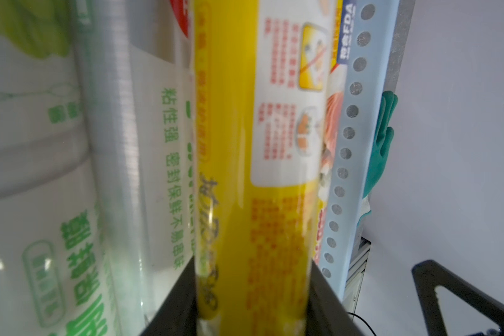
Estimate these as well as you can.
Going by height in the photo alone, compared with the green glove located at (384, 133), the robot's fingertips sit lower.
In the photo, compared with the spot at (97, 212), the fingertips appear lower.
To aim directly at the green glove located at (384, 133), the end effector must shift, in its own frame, down.
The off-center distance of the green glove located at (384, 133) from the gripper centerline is 232 millimetres to the right.
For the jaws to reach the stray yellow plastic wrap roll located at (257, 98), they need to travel 3 millimetres to the right, 75 millimetres up and 11 millimetres back.
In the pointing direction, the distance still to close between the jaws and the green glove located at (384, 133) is 254 millimetres.
